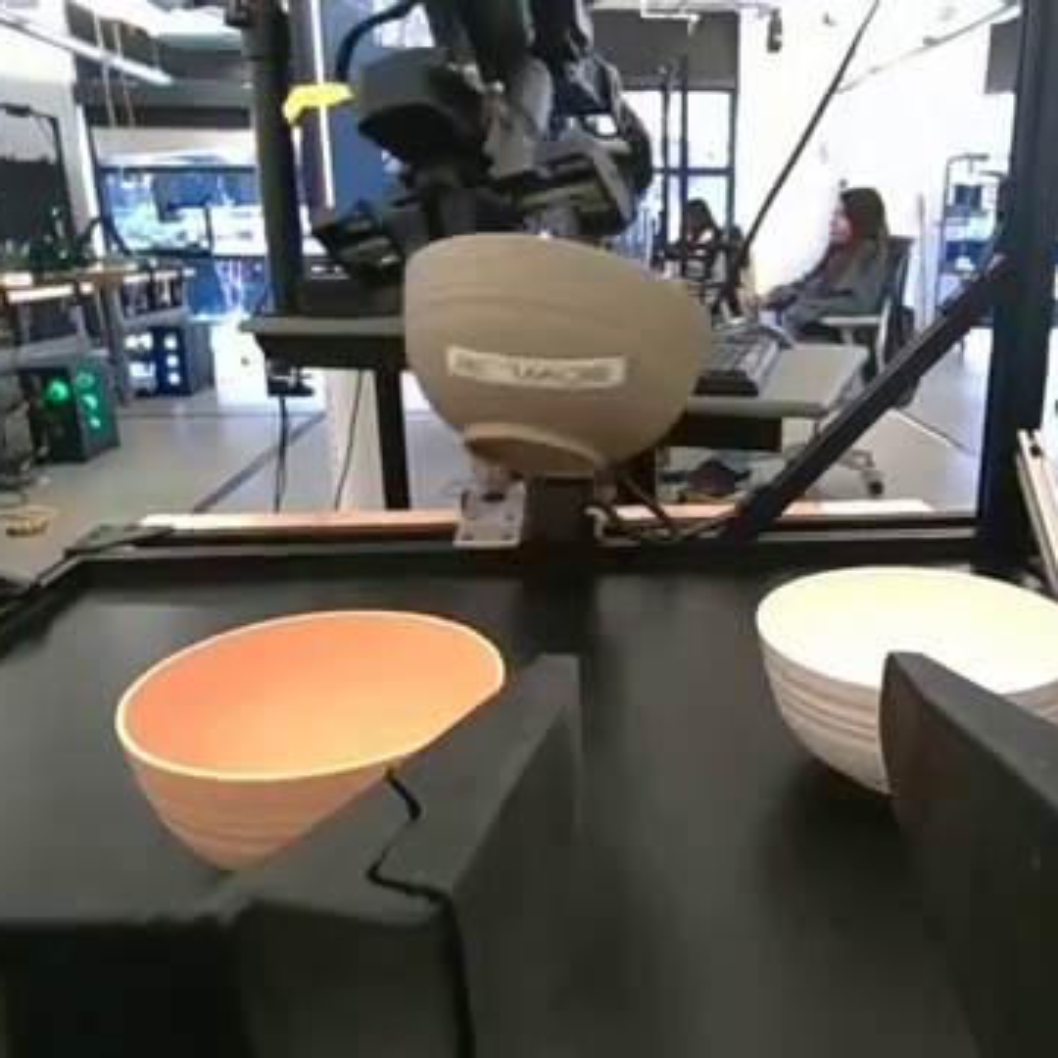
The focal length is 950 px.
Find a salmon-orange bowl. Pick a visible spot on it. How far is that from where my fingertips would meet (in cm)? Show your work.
Where the fingertips would meet: pixel (736, 704), depth ≈ 11.0 cm
Salmon-orange bowl: pixel (271, 718), depth ≈ 43.9 cm
Forward = object depth − fingertip depth = 43.9 − 11.0 = 32.9 cm
Right of the fingertips ≈ -18.4 cm
Down from the fingertips ≈ 6.4 cm
Total distance = √(forward² + right² + down²) = √(32.9² + (-18.4)² + 6.4²) = 38.2 cm
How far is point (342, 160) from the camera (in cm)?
124.4
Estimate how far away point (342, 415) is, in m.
1.790
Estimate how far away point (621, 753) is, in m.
0.489
